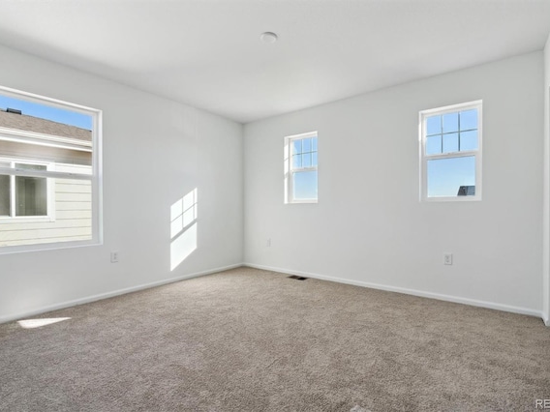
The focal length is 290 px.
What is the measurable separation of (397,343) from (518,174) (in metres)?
2.12

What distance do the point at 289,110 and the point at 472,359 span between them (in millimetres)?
3878

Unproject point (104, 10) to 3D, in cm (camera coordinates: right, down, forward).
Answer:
(-132, -152, 229)

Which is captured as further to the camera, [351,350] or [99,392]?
[351,350]

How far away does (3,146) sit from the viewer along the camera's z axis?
290 cm

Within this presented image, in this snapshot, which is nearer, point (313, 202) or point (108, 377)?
point (108, 377)

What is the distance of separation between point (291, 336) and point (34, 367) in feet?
5.83

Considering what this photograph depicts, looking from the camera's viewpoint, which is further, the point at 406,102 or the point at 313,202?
the point at 313,202

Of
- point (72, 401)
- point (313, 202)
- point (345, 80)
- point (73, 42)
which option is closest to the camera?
point (72, 401)

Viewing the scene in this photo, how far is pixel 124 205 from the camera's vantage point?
3670 mm

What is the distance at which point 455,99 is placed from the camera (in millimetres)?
3134

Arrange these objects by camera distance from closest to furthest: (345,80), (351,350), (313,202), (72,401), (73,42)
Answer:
(72,401), (351,350), (73,42), (345,80), (313,202)

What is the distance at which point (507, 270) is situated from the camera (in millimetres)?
2797

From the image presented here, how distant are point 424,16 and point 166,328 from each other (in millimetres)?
3395

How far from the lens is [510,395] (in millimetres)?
1539

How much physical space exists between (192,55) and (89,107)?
1.41 m

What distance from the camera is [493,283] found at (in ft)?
9.42

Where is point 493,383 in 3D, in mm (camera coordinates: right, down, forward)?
(1297, 1053, 1643)

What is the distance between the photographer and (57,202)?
10.6 ft

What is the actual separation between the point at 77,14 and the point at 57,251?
7.46 ft

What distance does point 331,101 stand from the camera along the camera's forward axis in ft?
13.5

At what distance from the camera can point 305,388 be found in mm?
1660

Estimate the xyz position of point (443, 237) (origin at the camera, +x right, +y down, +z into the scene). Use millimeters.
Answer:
(1932, 359, 3188)
